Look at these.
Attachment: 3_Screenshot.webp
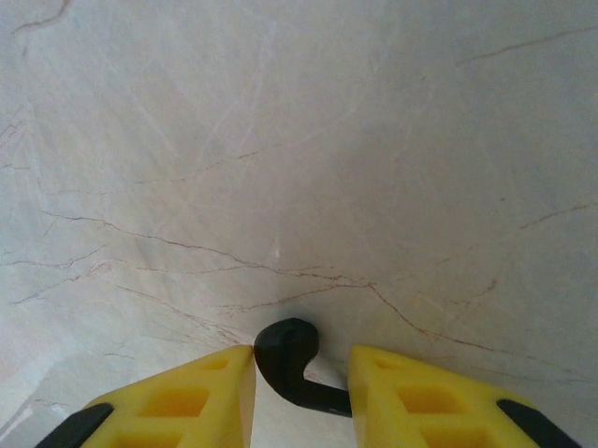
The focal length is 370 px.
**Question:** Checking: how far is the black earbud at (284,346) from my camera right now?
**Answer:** approximately 88 mm

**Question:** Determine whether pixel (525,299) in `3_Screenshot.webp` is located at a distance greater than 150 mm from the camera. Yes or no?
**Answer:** no

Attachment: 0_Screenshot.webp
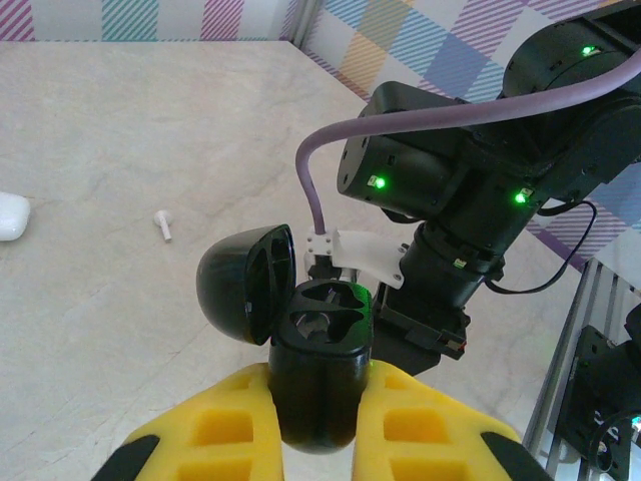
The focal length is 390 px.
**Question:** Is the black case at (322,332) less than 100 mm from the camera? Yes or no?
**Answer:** yes

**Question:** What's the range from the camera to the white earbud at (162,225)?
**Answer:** approximately 360 mm

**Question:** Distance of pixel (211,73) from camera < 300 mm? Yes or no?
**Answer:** no

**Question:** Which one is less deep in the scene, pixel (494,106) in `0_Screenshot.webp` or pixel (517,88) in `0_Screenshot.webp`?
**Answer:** pixel (494,106) in `0_Screenshot.webp`

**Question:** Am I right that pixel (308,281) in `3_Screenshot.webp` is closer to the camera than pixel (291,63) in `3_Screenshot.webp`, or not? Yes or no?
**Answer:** no

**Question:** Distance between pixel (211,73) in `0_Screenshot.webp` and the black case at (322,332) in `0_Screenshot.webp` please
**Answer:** approximately 614 mm

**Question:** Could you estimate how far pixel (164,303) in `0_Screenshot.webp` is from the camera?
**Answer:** approximately 319 mm

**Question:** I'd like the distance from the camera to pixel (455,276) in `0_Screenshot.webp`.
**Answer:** approximately 263 mm

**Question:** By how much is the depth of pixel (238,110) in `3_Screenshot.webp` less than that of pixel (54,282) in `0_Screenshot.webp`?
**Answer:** 222 mm

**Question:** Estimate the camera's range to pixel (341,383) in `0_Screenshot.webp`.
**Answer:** approximately 72 mm

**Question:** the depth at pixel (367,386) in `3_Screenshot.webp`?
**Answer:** approximately 70 mm

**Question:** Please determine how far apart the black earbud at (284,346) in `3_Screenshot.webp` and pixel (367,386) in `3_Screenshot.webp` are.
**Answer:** approximately 25 mm

